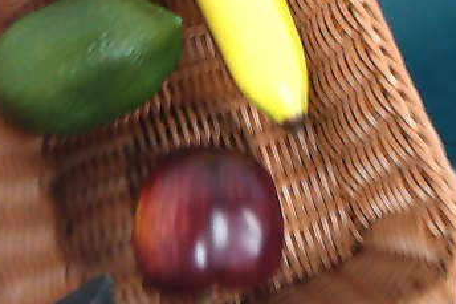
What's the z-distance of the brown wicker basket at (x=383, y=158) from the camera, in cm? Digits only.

27.2

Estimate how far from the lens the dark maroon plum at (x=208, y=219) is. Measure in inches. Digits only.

9.3

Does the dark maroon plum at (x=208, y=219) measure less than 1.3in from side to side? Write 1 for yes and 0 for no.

0

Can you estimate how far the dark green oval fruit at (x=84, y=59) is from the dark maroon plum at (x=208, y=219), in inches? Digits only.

3.3

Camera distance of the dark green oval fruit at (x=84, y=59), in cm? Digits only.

24.5

